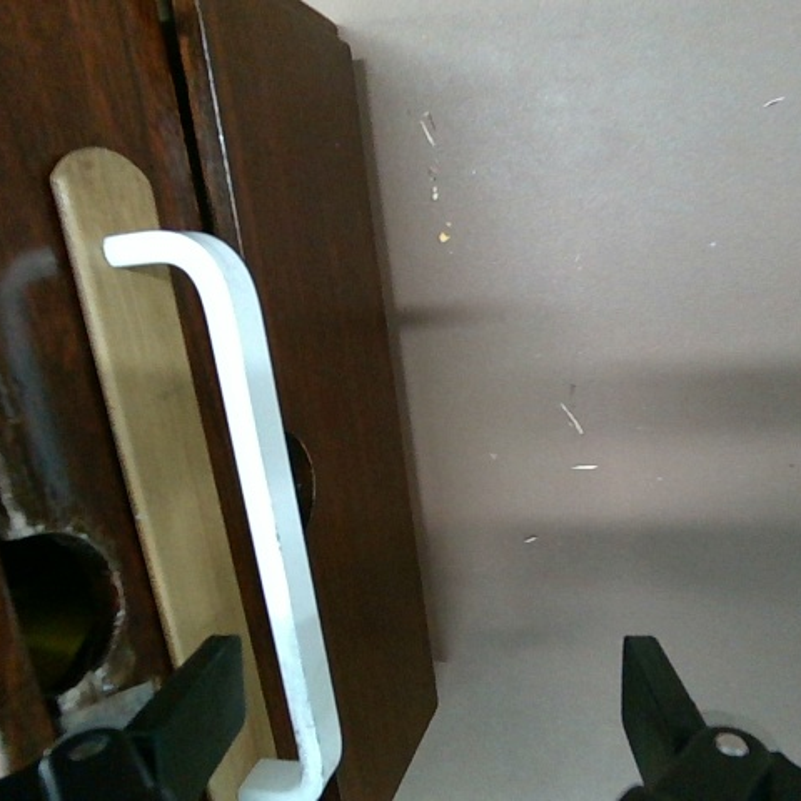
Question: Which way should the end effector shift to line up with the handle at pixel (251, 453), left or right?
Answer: left

